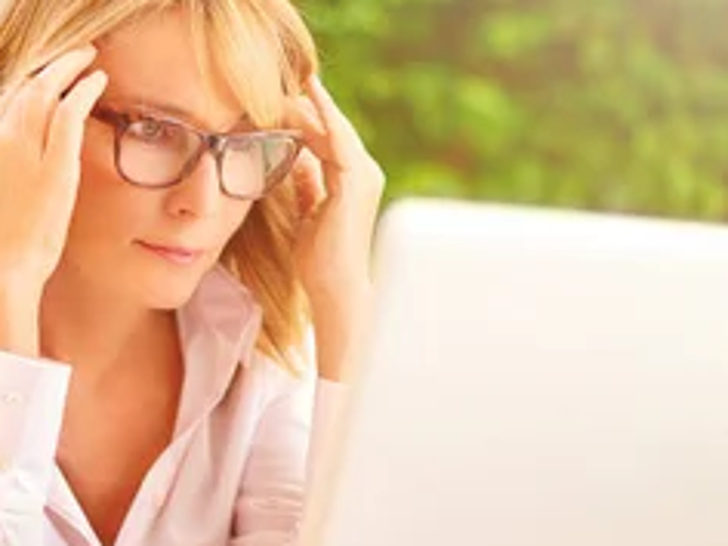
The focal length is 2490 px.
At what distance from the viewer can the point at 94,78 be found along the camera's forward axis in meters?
2.17

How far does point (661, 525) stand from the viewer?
1.55m

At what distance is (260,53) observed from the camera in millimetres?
2330

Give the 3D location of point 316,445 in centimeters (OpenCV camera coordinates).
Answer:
(-5, 17, 242)

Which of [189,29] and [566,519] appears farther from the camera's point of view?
[189,29]

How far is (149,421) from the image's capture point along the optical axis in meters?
2.44

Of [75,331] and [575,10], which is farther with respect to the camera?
[575,10]

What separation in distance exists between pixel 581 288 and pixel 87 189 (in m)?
0.92

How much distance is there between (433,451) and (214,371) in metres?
1.05

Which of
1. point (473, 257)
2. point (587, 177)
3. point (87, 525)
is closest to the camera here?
point (473, 257)

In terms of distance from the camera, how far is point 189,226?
88.5 inches

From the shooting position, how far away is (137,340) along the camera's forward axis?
2464 mm

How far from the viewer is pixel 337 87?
4207 millimetres

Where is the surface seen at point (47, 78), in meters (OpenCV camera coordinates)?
(-0.28, -0.17, 2.17)

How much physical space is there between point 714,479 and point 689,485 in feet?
0.08

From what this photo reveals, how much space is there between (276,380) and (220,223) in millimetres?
315

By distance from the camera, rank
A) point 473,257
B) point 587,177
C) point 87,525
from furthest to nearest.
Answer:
point 587,177
point 87,525
point 473,257

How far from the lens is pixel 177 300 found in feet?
7.55

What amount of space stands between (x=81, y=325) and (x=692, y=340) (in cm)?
102

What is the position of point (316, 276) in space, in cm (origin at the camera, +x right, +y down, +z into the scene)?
(-5, 0, 243)

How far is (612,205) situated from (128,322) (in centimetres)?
193

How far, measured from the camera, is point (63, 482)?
7.49ft

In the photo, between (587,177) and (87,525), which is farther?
(587,177)
